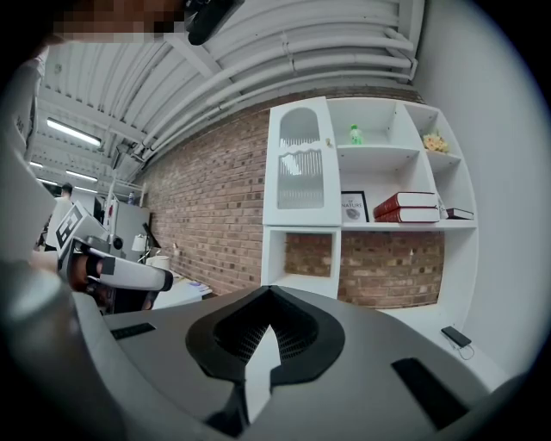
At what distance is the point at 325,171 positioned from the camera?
1.483 ft

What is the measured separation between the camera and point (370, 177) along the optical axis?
23.33 inches

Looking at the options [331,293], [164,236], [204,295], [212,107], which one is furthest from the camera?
[164,236]

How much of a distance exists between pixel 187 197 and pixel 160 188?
2.934 ft

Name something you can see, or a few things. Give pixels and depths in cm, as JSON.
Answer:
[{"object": "green bottle", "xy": [355, 133], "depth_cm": 50.6}, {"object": "brick wall", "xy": [207, 207], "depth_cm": 110.3}]

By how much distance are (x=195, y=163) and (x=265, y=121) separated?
2.913 ft

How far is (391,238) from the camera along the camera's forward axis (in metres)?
0.575

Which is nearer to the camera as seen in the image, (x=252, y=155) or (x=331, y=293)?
(x=331, y=293)

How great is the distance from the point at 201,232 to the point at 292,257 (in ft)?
2.745

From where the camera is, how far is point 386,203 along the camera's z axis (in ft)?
1.370

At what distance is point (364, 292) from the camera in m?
0.592

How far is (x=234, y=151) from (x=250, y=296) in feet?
4.077

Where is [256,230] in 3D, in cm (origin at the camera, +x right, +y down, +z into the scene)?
(-11.4, 6.0, 88.6)

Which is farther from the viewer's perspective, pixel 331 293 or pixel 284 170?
pixel 284 170

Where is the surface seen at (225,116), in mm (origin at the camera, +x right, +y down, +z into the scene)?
(-553, -1222, 1223)

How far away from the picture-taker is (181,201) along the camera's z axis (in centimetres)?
128.4

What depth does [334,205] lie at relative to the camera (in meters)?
0.427

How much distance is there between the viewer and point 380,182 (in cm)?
57.0
